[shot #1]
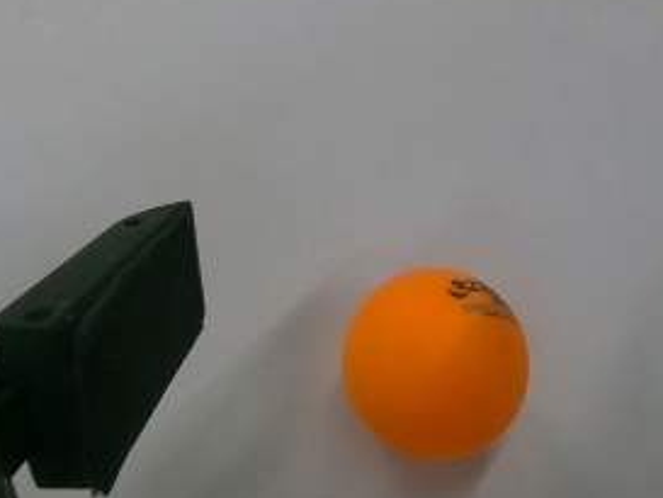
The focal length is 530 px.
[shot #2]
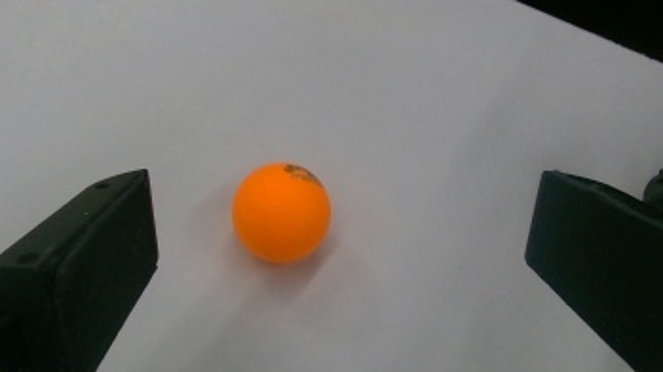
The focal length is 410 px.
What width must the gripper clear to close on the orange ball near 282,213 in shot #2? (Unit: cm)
It's about 3.9 cm across.

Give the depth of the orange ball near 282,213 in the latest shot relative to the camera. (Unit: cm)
Estimated at 15.5 cm.

